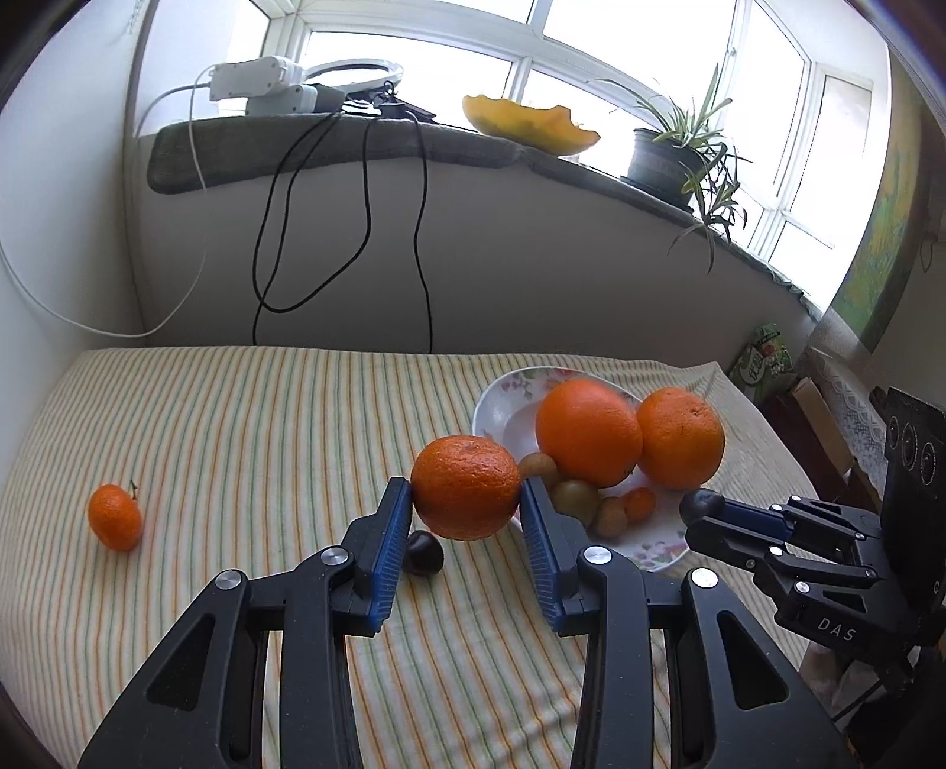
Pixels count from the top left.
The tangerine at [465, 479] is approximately 0.036 metres in width.
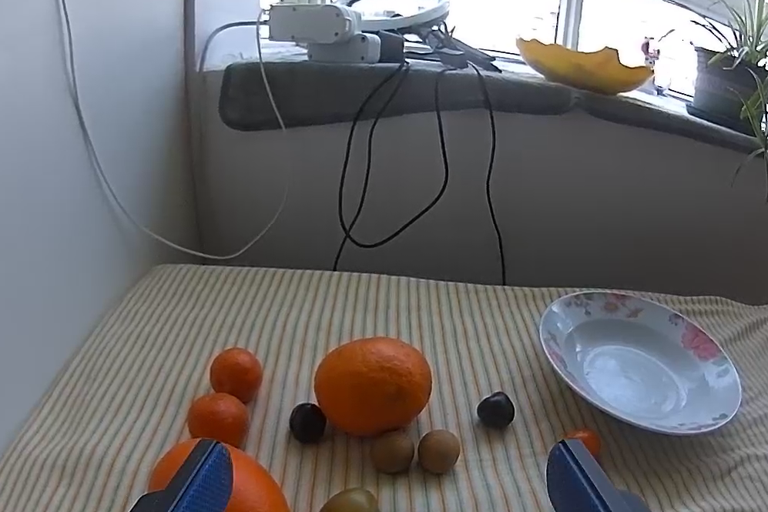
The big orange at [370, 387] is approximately 0.070 metres in width.
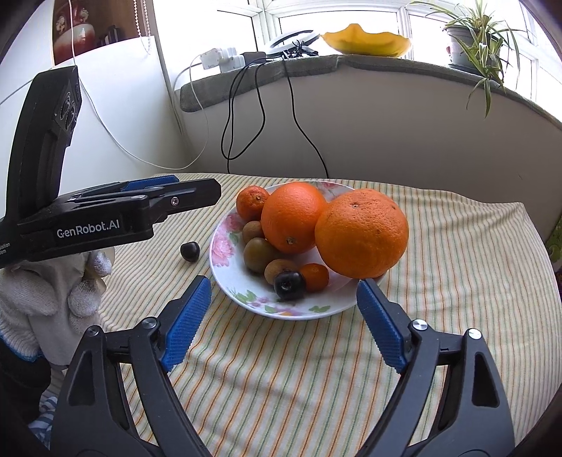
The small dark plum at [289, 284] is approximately 0.025 metres in width.
